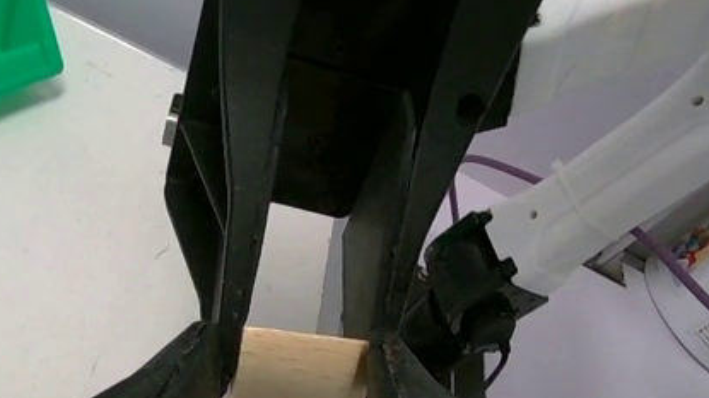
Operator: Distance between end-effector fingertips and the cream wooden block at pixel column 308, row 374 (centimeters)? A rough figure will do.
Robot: 1 centimeter
